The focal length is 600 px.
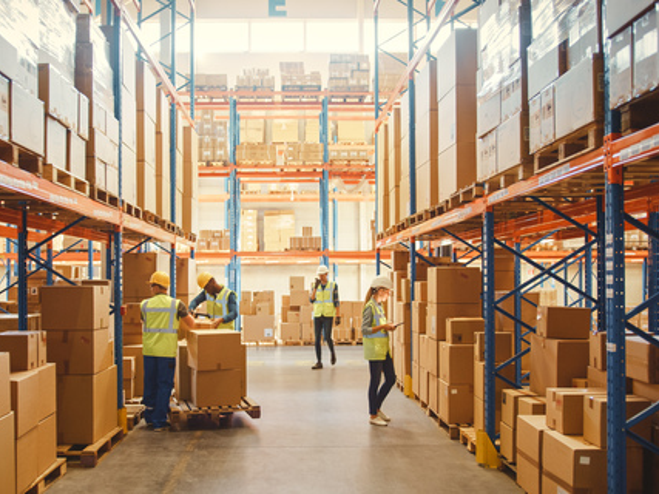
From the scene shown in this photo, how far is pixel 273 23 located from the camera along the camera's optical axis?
71.1ft

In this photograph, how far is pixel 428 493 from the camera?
17.0 ft

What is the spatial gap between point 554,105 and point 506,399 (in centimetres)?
273

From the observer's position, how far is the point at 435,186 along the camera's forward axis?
7621 millimetres

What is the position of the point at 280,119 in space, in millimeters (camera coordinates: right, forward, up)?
(-1465, 17566, 3739)

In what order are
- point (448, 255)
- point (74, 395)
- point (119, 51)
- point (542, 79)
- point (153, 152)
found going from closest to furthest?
point (542, 79) < point (74, 395) < point (119, 51) < point (153, 152) < point (448, 255)

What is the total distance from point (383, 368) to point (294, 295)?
8523 mm

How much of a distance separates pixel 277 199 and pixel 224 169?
101 inches

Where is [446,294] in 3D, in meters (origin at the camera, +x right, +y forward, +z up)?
(1.43, 7.47, -0.58)

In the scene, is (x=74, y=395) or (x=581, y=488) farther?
(x=74, y=395)

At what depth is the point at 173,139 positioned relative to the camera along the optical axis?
33.3ft

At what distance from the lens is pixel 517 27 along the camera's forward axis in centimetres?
522

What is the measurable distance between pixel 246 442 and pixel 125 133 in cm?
394

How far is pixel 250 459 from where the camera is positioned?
607cm

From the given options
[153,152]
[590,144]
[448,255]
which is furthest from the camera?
[448,255]

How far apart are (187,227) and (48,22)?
20.6ft

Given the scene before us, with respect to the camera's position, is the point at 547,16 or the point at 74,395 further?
the point at 74,395

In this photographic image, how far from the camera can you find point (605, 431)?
4177 mm

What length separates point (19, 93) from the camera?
14.5 ft

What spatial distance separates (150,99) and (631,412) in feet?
23.4

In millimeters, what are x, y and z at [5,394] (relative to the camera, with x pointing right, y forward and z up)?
(-2382, 4260, -1084)

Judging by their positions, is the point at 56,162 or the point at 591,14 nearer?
the point at 591,14

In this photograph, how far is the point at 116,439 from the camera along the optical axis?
257 inches
